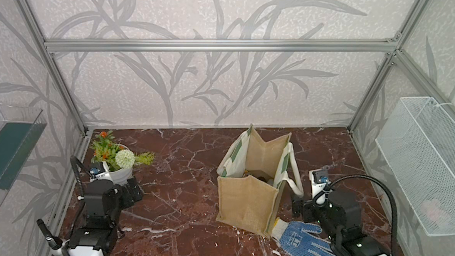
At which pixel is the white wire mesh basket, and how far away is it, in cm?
(436, 184), 80.6 cm
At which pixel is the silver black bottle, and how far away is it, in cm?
(49, 237), 74.5 cm
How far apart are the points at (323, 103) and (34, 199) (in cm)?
115.5
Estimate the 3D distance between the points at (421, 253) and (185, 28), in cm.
104.2
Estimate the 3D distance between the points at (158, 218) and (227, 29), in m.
0.675
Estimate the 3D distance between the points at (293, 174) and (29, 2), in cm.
97.1
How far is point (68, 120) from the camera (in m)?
1.177
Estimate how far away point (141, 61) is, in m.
1.028
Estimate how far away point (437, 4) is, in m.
0.826
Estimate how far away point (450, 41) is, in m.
0.790
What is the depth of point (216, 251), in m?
0.889
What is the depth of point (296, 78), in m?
1.094
